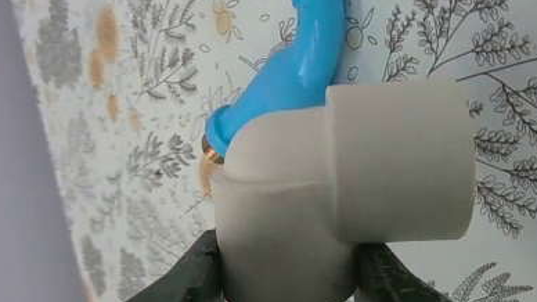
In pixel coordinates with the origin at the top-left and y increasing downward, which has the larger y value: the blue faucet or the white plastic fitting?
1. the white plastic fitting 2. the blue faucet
1.

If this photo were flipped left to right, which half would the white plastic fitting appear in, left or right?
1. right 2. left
2.

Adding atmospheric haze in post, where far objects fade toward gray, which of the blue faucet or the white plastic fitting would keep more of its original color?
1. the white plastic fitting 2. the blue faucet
1.

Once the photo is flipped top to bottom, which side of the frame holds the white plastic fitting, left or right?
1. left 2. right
2.

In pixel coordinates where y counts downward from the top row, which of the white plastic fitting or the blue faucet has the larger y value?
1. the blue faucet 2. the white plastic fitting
2.

